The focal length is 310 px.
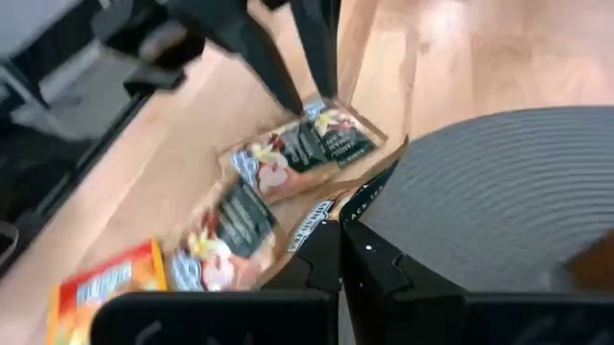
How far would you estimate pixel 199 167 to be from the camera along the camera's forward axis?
0.23m

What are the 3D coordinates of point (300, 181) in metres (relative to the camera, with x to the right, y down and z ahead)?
(-0.005, 0.005, 0.207)

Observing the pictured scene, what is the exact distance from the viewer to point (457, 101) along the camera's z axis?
0.787 feet

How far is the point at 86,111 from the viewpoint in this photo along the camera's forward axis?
1.67 meters

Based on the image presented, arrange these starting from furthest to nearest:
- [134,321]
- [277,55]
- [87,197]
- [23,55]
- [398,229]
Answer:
[23,55]
[87,197]
[398,229]
[277,55]
[134,321]

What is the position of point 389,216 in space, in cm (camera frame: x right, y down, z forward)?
(4.9, 2.6, 18.8)

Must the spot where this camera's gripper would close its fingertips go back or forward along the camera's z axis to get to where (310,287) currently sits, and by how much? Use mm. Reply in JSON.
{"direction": "back", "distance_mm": 50}

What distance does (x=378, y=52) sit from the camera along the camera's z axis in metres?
0.29

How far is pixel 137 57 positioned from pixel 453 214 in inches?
8.21

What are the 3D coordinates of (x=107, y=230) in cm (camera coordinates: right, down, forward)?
(-13.4, 3.8, 20.6)

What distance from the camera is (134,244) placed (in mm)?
197

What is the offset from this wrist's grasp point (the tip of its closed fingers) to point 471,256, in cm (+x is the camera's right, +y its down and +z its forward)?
(7.9, 2.6, 5.8)

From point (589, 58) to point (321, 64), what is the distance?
0.25 metres

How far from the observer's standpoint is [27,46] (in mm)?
1633

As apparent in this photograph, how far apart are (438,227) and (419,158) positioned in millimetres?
52

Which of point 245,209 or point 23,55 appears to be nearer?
point 245,209

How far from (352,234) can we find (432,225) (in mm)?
110

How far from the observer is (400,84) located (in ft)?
0.85

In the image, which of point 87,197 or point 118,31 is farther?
point 87,197

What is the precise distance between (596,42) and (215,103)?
1.084 feet

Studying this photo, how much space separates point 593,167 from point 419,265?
0.645 feet

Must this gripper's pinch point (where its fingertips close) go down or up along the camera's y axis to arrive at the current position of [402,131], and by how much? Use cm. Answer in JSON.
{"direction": "up", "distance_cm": 4.9}

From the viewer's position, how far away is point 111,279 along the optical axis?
18.4 centimetres

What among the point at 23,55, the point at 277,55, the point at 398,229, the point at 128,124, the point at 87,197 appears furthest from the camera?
the point at 23,55

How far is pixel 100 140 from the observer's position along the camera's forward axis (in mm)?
262

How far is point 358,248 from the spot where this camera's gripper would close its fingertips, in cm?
3.0
